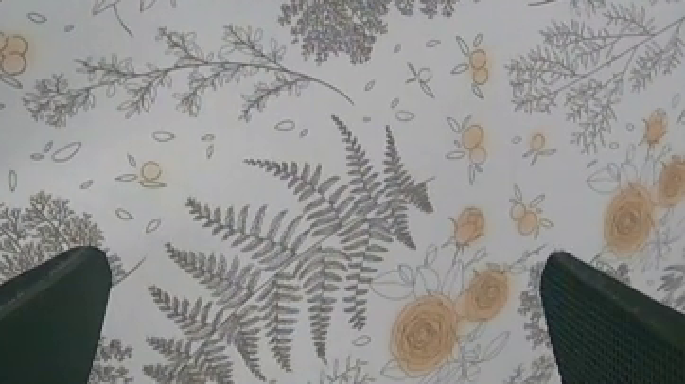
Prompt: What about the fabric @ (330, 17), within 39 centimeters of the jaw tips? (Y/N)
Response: Y

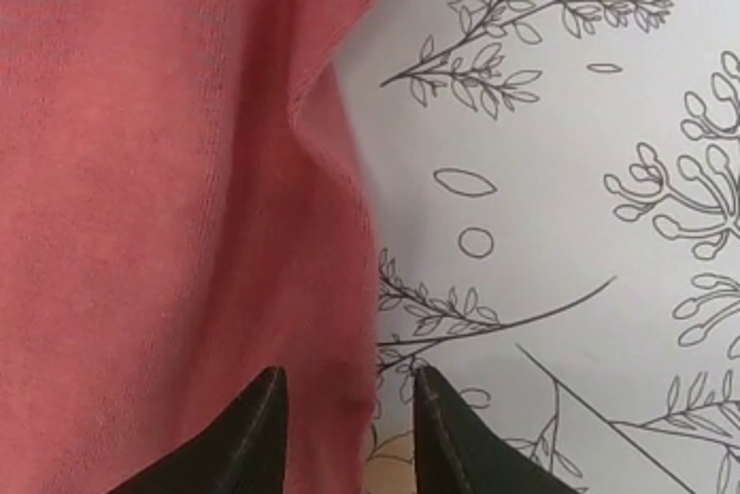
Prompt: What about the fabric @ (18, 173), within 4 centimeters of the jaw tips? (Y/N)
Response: N

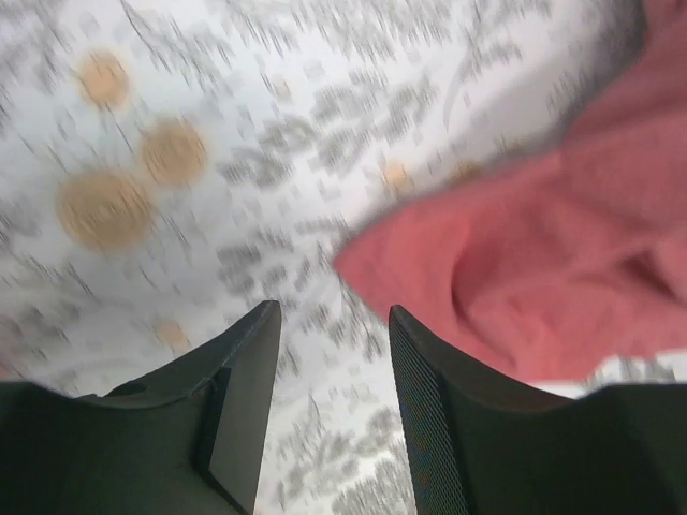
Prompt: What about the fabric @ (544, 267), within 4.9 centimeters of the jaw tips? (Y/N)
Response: N

